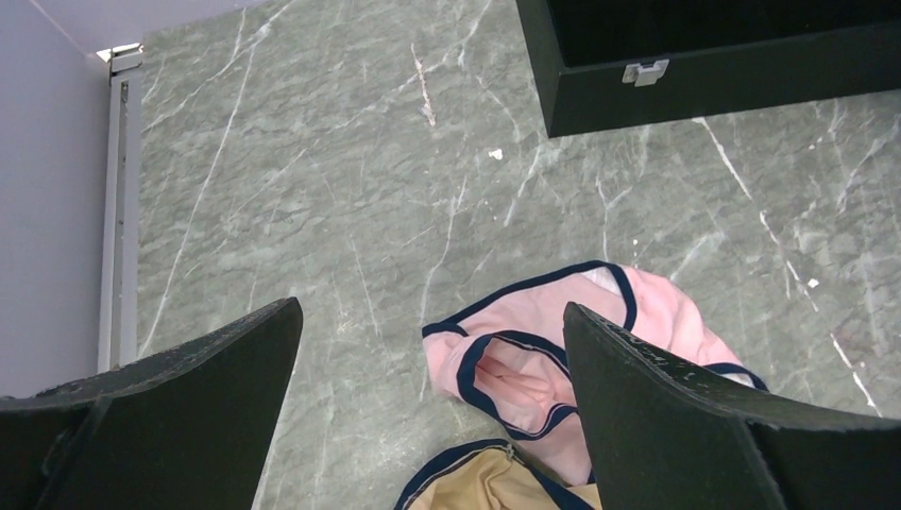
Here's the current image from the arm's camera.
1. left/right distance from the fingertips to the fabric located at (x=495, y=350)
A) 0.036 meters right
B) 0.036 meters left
A)
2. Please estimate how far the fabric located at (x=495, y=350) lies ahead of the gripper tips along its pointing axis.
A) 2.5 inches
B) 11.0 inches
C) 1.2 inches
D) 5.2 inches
A)
